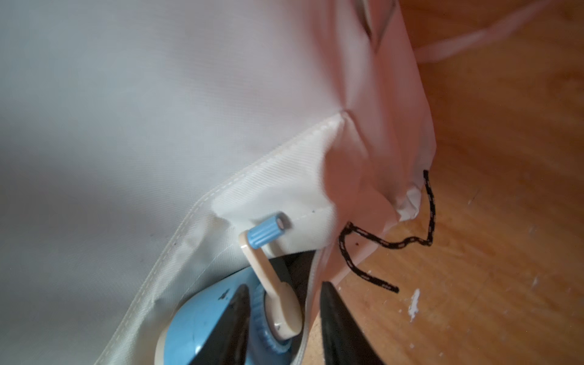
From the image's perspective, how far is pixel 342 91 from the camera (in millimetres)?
86

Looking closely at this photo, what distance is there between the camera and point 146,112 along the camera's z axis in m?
0.070

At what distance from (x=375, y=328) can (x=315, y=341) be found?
0.235 ft

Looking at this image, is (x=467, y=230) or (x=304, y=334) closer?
(x=304, y=334)

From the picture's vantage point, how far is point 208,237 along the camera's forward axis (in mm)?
107

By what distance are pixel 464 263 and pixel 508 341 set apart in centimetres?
6.8

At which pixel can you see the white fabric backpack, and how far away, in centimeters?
(158, 94), 6.8 centimeters

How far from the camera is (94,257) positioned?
8.9cm

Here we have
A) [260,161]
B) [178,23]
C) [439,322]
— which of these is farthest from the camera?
[439,322]

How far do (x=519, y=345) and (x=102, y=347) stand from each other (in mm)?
327

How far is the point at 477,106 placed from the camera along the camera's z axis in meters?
0.227

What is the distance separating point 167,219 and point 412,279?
247 mm

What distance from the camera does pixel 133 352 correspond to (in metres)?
0.110

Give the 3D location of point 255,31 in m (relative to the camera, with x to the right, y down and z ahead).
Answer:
(-0.010, -0.045, 0.067)

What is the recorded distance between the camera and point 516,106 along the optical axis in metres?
0.215

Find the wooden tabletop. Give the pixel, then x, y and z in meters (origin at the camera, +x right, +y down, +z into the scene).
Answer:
(505, 221), at (0.220, 0.040, 0.204)

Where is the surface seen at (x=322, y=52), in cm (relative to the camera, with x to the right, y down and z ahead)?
(1.4, -4.4, 7.7)

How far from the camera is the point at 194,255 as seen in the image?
10.8 centimetres

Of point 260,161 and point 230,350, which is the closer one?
point 230,350
